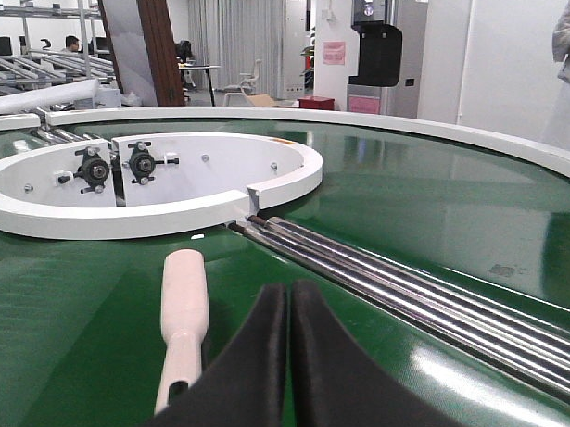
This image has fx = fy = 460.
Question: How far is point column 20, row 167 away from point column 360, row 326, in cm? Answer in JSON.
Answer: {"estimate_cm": 75}

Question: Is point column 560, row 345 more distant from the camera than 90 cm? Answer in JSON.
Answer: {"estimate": false}

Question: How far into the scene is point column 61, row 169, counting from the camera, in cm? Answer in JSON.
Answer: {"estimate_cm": 98}

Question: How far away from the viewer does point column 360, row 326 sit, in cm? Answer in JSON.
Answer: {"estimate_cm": 44}

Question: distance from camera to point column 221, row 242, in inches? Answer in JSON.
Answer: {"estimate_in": 25}

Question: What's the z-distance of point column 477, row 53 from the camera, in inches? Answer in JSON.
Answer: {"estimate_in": 128}

